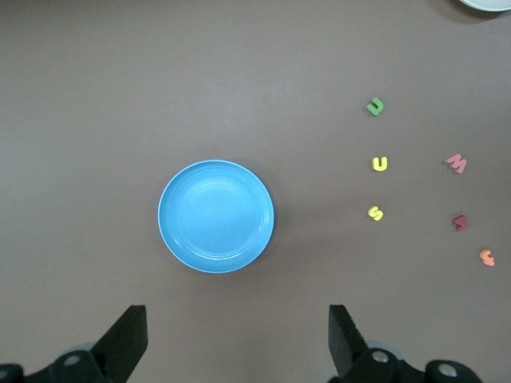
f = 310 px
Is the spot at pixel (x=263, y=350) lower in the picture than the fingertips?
yes

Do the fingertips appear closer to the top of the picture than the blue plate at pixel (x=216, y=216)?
no

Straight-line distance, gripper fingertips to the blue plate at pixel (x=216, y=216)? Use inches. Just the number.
15.2

